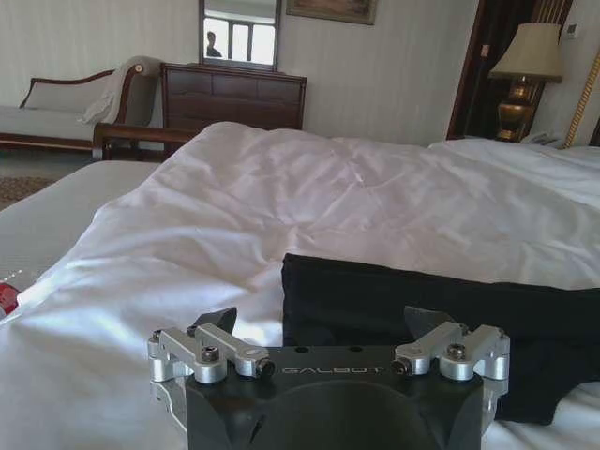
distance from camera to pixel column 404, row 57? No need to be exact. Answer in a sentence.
I'd estimate 11 feet.
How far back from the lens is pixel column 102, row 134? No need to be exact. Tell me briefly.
Maybe 5 feet.
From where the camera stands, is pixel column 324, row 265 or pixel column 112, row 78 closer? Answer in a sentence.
That would be pixel column 324, row 265.
